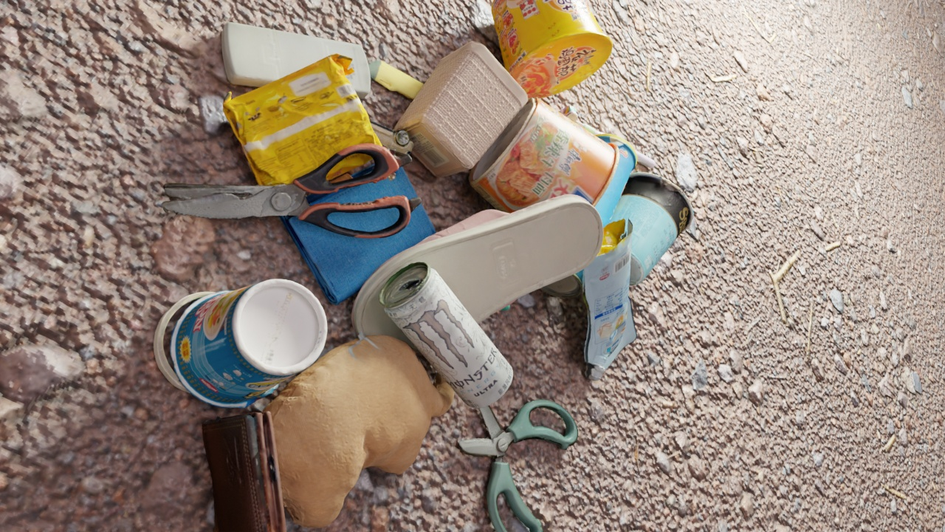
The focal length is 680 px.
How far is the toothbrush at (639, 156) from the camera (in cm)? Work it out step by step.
Opposite edges: (565, 106), (655, 167)
True size parallel to the image plane ≈ 15.5 cm
Apparent size = √((655 − 565)² + (167 − 106)²) = 109 px
Distance = focal length × true size / apparent size = 680 × 15.5 / 109 = 96.7 cm
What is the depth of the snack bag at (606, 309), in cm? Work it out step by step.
Opposite edges: (607, 224), (610, 365)
True size parallel to the image plane ≈ 16.6 cm
Apparent size = √((610 − 607)² + (365 − 224)²) = 141 px
Distance = focal length × true size / apparent size = 680 × 16.6 / 141 = 80.1 cm
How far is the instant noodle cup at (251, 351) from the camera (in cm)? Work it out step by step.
Opposite edges: (154, 343), (324, 343)
True size parallel to the image plane ≈ 13.1 cm
Apparent size = 324 − 154 = 170 px
Distance = focal length × true size / apparent size = 680 × 13.1 / 170 = 52.4 cm
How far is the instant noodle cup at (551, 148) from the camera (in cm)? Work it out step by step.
Opposite edges: (495, 140), (595, 202)
True size parallel to the image plane ≈ 13.3 cm
Apparent size = √((595 − 495)² + (202 − 140)²) = 118 px
Distance = focal length × true size / apparent size = 680 × 13.3 / 118 = 76.6 cm
